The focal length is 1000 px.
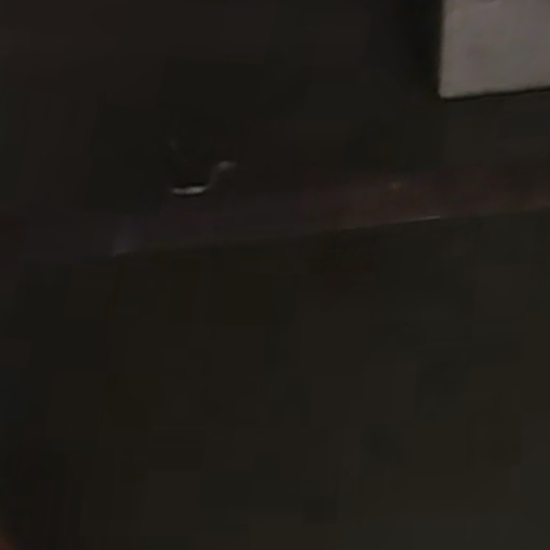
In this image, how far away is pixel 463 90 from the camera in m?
1.82

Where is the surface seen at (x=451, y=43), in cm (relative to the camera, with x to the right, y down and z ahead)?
(31.0, -40.7, 173.8)

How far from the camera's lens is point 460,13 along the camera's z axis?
1.68 m

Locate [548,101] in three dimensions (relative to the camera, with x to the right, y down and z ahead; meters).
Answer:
(0.505, -0.322, 1.824)

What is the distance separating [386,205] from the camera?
0.60 meters

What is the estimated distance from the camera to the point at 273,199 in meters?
0.62

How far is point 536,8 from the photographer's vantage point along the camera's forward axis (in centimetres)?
166.2

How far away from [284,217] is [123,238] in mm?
98

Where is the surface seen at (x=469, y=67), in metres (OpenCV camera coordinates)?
(0.350, -0.374, 1.777)

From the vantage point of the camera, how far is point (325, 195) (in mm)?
607

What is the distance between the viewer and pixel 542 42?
1720 mm

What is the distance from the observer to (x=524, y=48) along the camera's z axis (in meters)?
1.74

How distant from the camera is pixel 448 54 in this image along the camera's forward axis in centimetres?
175.7
